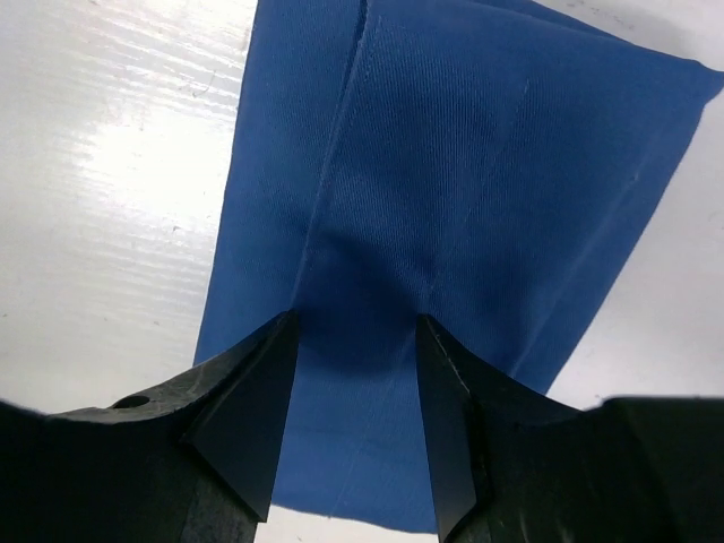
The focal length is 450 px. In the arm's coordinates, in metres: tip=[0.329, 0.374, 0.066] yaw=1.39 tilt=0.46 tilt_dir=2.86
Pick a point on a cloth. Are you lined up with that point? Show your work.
Cloth: at (460, 161)
Where the gripper would land: (354, 313)
Offset right in the picture ≈ 0.033 m
Offset up in the picture ≈ 0.053 m
Picture right, in the arm's axes = (cos(yaw), sin(yaw)) = (cos(1.39), sin(1.39)) = (0.180, 0.984)
Picture up, in the arm's axes = (-sin(yaw), cos(yaw)) = (-0.984, 0.180)
Move = offset right × picture right + offset up × picture up = 0.033 × (0.180, 0.984) + 0.053 × (-0.984, 0.180) = (-0.046, 0.042) m
Target = tip + move = (0.329, 0.374) + (-0.046, 0.042) = (0.283, 0.416) m
Distance to move = √((-0.046)² + 0.042²) = 0.062 m
Lined up (within 0.02 m)? 0.062 ≥ 0.02, so no
